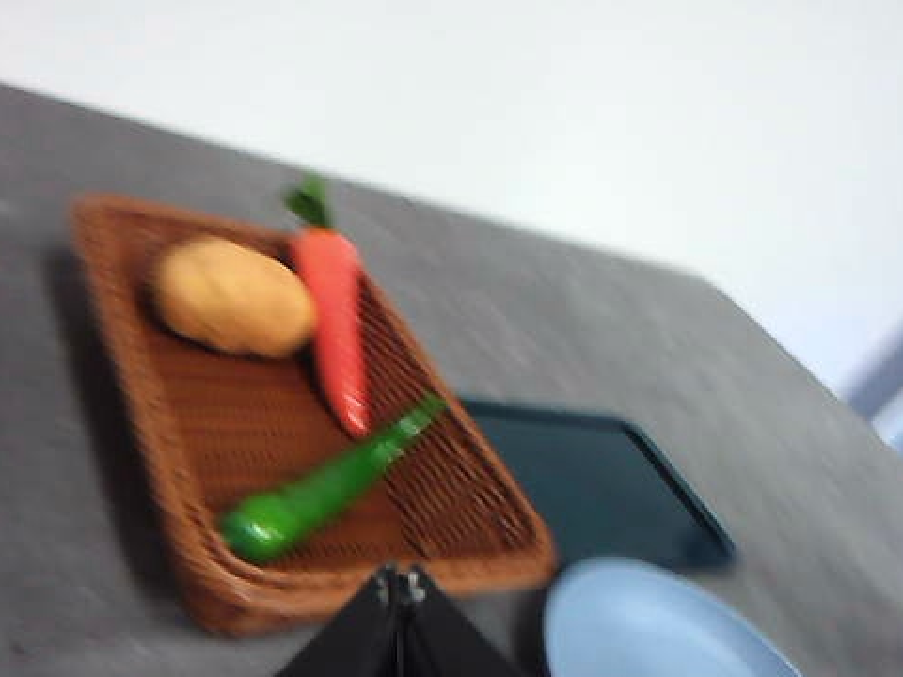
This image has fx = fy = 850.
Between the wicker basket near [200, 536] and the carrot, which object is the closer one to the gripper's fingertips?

wicker basket

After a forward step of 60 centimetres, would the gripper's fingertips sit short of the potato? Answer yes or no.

No.

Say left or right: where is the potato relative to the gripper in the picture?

left

